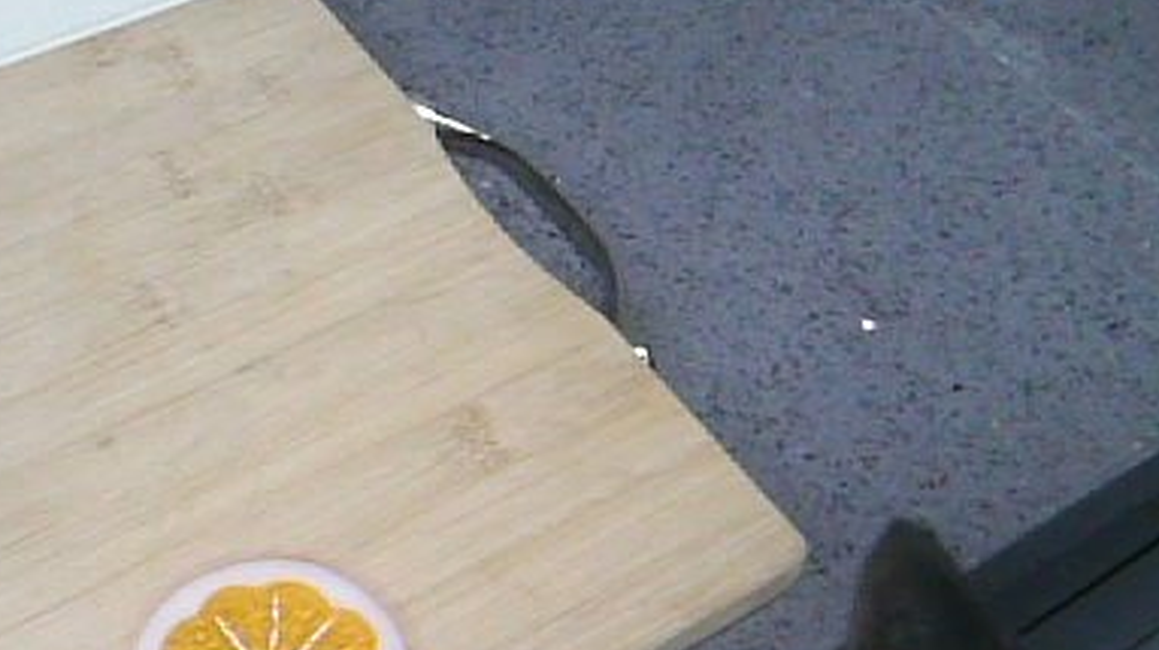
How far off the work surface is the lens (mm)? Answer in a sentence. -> It's 297 mm up.
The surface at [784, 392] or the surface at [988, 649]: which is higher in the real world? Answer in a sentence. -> It's the surface at [988, 649].
